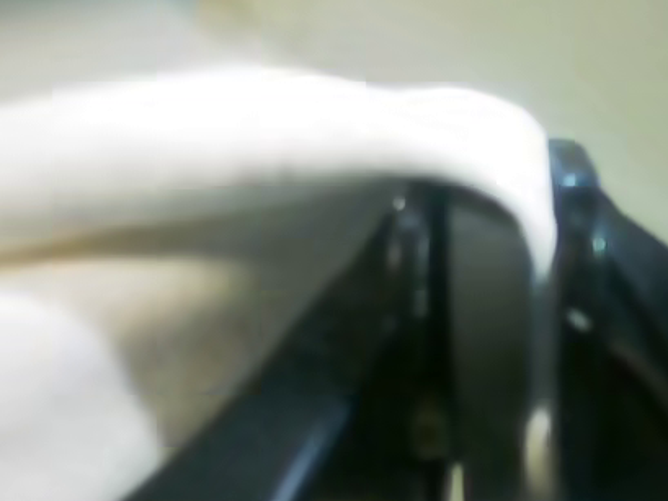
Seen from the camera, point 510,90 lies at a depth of 0.538 m.
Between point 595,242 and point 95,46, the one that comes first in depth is point 595,242.
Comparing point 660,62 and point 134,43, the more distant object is point 134,43.
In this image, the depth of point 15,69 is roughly 0.598 m.
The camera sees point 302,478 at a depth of 0.071 m.
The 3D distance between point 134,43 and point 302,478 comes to 0.599 m.
